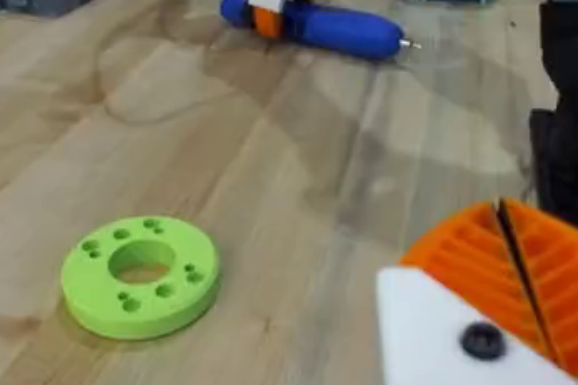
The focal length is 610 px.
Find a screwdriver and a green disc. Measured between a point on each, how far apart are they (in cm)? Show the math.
Screwdriver: at (362, 35), depth ≈ 63.1 cm
Green disc: at (140, 272), depth ≈ 37.2 cm
Offset in the image plane ≈ 25.5 cm
Depth offset = 63.1 - 37.2 = 25.9 cm
Distance = √(offset in the image plane² + depth offset²) = √(25.5² + 25.9²) = 36.3 cm
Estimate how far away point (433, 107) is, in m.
0.587
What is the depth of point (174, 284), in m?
0.344
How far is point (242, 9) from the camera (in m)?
0.663
